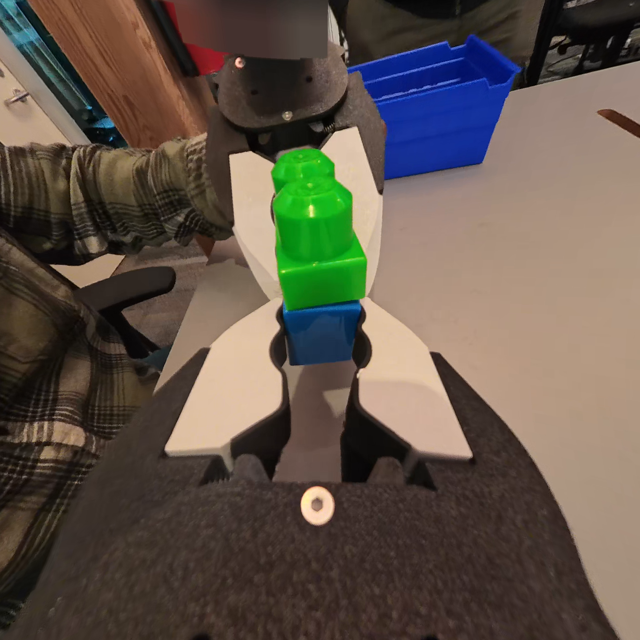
I wonder if the spot at pixel 104,154 is further away from the camera than the spot at pixel 331,156. Answer in JSON.

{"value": true}

I wonder if the spot at pixel 54,18 is further away from the camera than the spot at pixel 574,311. Answer in JSON.

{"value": true}

I wonder if the spot at pixel 584,402 is further away from the camera than the spot at pixel 306,111. Answer in JSON.

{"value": true}

I'd like the distance from the camera to the spot at pixel 71,27. (Unit: centimeters) Answer in JSON.

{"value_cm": 46.6}

Straight-line distance, the spot at pixel 71,27 to the spot at pixel 306,111, in centimeters? Answer in JSON.

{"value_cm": 66.3}

